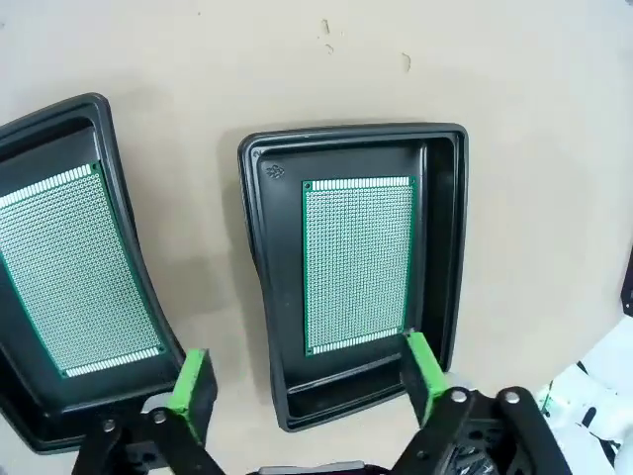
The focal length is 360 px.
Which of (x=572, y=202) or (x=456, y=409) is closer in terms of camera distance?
(x=456, y=409)

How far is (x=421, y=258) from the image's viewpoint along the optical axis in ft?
0.829

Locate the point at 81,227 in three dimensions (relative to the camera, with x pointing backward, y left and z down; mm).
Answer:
(-164, 125, -8)

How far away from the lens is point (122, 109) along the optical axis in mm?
156

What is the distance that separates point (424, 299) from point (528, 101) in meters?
0.196

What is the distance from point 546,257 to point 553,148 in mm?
115

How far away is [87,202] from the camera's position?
6.36 inches

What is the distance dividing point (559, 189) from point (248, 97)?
31.4 centimetres

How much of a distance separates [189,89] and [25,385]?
217mm

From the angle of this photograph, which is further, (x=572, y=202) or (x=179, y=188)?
(x=572, y=202)

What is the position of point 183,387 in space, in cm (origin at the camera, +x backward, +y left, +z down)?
(-11.2, 4.6, 5.1)

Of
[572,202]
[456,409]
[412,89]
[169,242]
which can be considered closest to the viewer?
[456,409]

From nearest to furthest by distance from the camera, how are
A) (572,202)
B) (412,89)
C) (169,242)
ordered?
1. (169,242)
2. (412,89)
3. (572,202)

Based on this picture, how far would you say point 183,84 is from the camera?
0.540 ft

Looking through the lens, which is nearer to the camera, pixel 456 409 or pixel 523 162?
pixel 456 409

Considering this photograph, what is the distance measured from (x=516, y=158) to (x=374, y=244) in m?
0.155

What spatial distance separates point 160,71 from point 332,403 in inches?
9.27

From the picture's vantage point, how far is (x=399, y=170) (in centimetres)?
22.6

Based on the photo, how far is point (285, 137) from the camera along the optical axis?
0.548ft

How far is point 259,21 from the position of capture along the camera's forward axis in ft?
0.551

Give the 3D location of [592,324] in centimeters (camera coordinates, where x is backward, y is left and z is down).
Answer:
(-44.4, -45.0, 13.3)

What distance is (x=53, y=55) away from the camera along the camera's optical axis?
0.433 feet

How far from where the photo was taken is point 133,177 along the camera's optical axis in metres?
0.169
